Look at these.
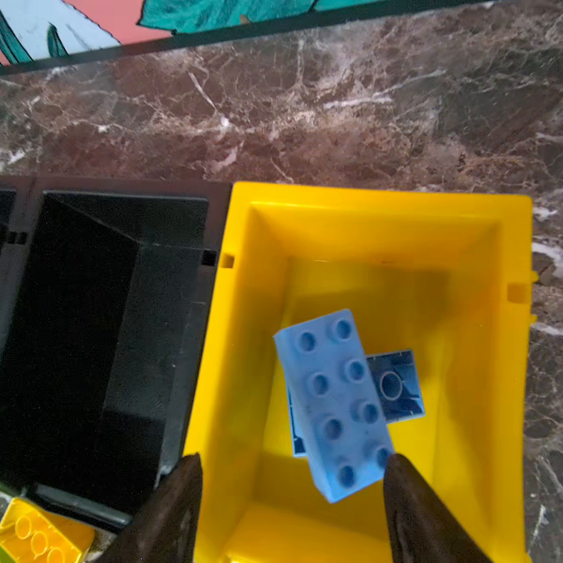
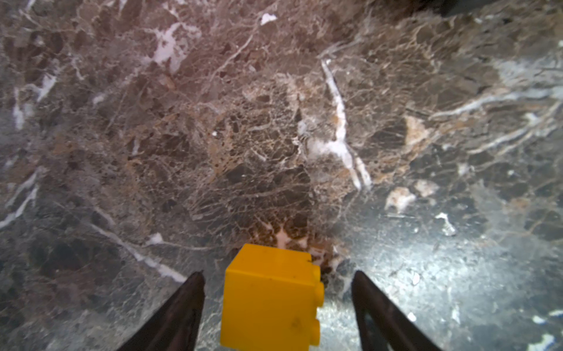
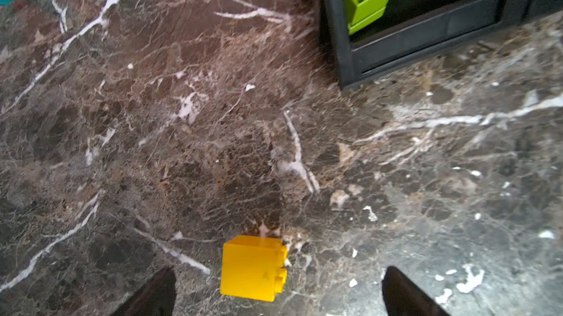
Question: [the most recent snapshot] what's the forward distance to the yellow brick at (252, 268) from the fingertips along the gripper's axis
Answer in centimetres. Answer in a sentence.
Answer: Moving straight along its axis, the tool tip reaches the level of the yellow brick at (252, 268) after 4.3 cm.

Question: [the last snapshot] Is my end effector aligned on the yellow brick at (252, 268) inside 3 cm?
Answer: no

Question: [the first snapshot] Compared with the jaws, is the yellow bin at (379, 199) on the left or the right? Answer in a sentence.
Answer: For alignment with the yellow bin at (379, 199), the direction of travel is right.

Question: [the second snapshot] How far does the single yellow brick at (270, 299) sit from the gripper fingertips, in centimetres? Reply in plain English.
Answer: Distance from the fingertips to the single yellow brick at (270, 299): 1.0 cm.

